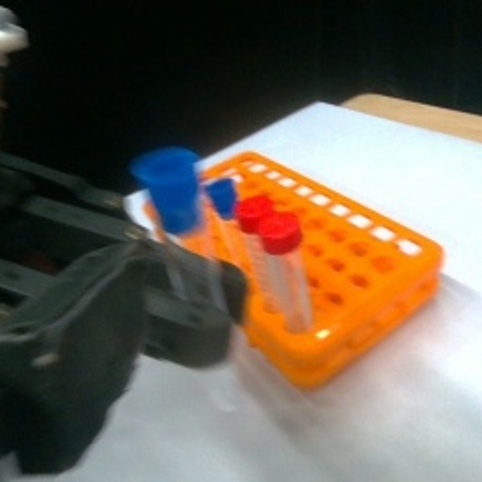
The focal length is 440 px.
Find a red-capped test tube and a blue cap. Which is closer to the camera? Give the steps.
Red-capped test tube: at (278, 229), depth ≈ 19.8 cm
Blue cap: at (163, 165), depth ≈ 11.7 cm
Depths: 11.7 < 19.8
Closer: blue cap
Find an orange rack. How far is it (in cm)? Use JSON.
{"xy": [372, 264], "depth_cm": 28.0}
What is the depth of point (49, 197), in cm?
17.1
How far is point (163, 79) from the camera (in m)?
1.049
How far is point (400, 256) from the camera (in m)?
0.277
